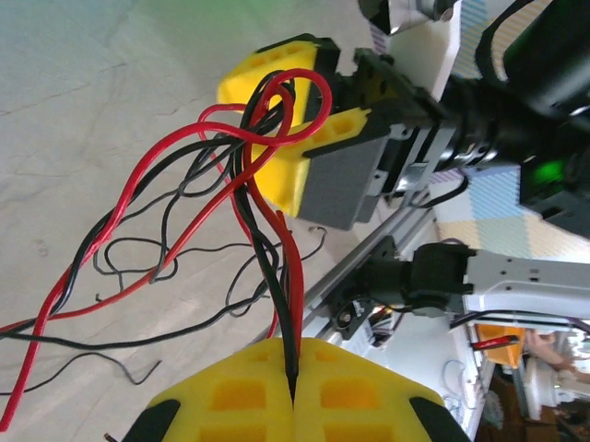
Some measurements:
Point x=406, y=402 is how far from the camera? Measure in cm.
6.2 centimeters
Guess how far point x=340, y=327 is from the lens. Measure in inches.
18.3 inches
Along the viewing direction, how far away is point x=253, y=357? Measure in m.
0.080 meters
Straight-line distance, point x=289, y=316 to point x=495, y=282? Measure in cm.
39.6 centimeters
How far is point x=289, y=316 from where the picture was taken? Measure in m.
0.084 meters
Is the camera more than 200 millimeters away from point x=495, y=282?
Yes
